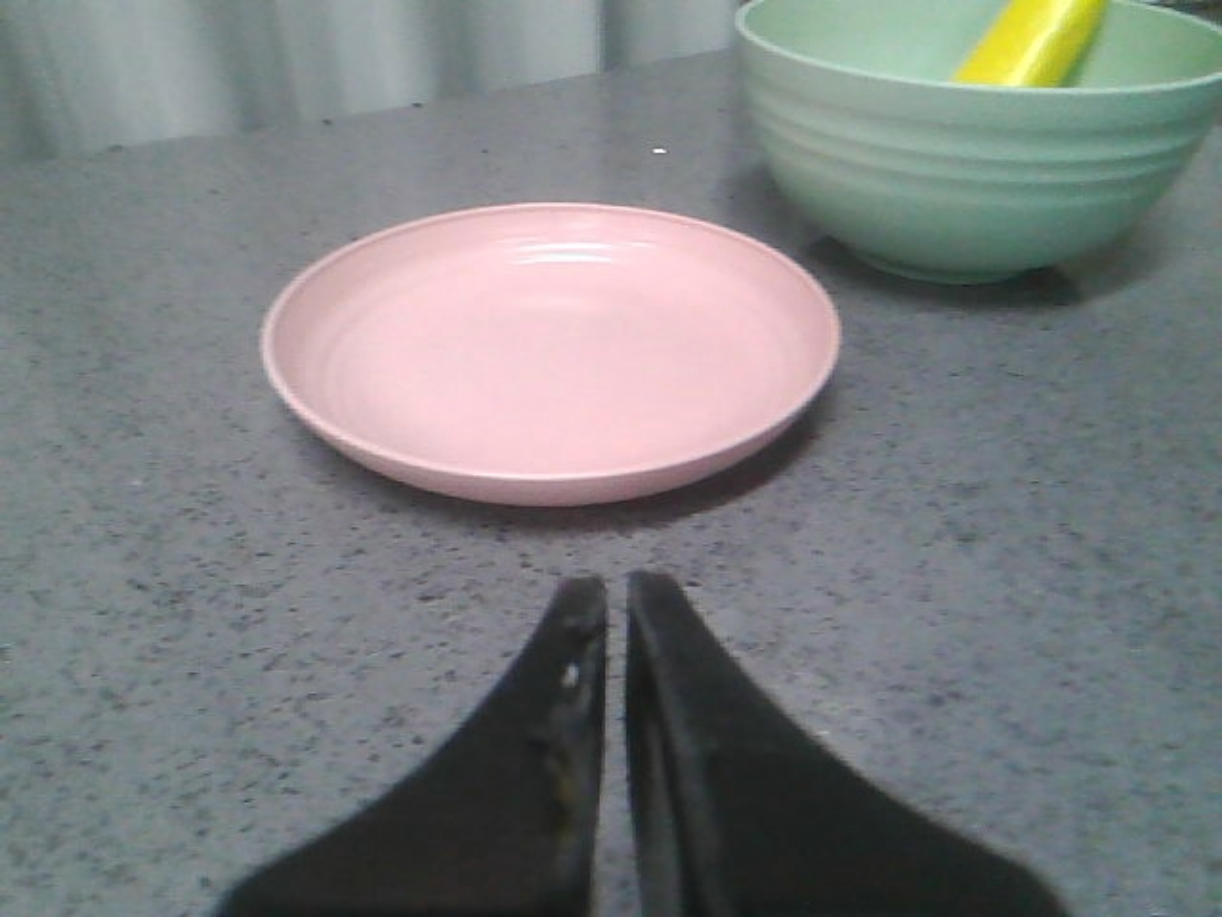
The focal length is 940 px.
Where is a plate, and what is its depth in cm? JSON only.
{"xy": [527, 354], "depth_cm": 35.0}
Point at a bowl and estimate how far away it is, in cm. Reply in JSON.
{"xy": [951, 182], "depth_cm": 33.3}
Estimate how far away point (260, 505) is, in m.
0.282
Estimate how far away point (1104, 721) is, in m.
0.219
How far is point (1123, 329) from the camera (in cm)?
37.1
